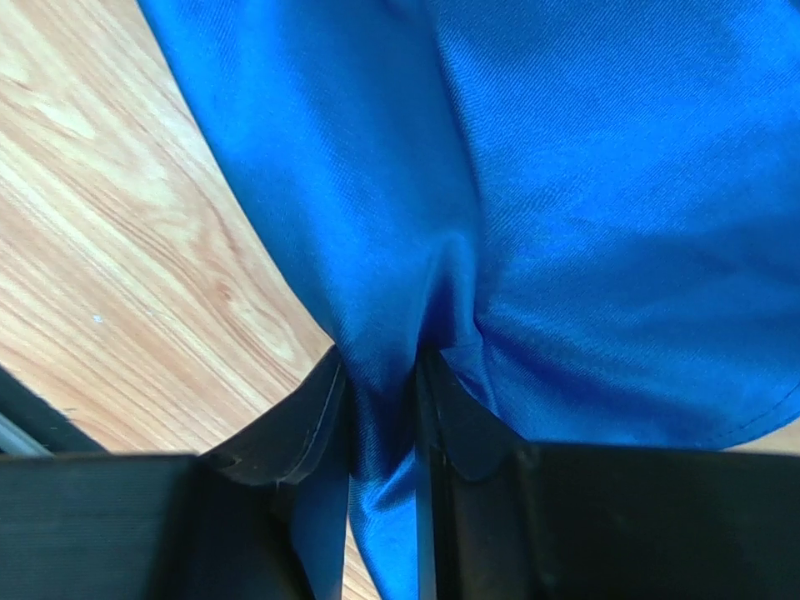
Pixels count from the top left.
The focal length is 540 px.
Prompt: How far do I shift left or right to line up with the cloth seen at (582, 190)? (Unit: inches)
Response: 2 in right

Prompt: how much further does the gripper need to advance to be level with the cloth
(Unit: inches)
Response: 1 in

